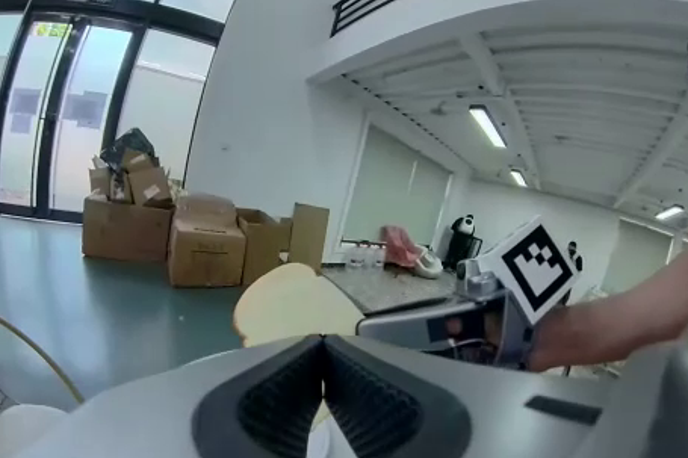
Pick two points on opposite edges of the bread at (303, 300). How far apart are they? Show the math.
True size ≈ 10.8 cm
Opposite edges: (234, 309), (345, 296)
Size in the image = √((345 - 234)² + (309 - 296)²) = 112 px
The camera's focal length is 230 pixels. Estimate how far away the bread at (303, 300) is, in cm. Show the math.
Distance = focal length · true size / size in the image = 230 · 10.8 / 112 = 22.2 cm
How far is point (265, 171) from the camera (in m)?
2.833
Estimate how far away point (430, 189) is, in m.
4.852
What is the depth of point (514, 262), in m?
0.152
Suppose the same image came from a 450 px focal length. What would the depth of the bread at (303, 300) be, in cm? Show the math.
Distance = focal length · true size / size in the image = 450 · 10.8 / 112 = 43.4 cm
